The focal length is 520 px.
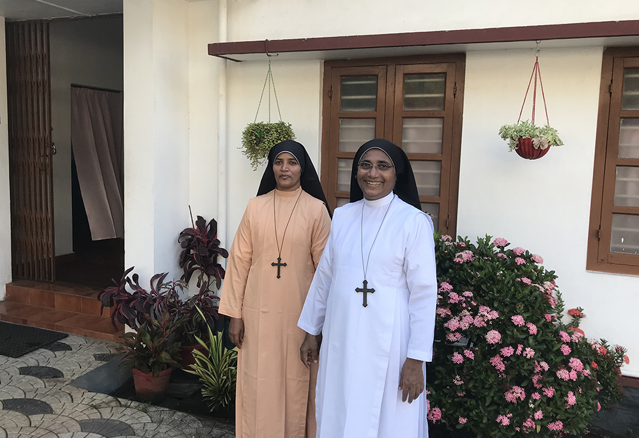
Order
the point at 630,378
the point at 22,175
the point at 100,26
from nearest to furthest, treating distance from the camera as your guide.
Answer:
the point at 630,378 < the point at 22,175 < the point at 100,26

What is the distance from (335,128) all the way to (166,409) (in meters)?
2.62

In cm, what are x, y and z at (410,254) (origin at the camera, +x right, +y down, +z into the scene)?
(42, 17, 242)

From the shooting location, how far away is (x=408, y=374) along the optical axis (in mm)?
2389

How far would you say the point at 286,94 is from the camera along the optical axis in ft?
15.2

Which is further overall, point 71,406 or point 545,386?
point 71,406

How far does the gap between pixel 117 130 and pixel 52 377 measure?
13.0 ft

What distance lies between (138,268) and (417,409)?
10.1 ft

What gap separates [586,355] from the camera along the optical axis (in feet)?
10.5

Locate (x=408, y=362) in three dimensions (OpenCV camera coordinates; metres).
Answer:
(0.41, 0.66, 2.40)

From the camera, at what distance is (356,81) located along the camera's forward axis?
14.6 ft

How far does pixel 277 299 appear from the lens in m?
3.05

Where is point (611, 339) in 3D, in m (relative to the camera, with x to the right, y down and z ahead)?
(2.15, 0.89, 3.83)

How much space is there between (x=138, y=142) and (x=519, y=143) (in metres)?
3.12

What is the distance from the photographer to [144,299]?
424 cm

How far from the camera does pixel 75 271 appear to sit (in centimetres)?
624

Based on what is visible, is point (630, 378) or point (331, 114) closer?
point (630, 378)

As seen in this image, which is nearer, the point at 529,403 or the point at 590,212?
the point at 529,403

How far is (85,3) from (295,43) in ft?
7.53

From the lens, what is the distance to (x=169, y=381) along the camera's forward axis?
169 inches

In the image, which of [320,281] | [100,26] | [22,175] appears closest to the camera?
[320,281]

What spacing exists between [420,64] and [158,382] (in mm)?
3242

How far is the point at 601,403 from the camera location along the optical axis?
3.50 m
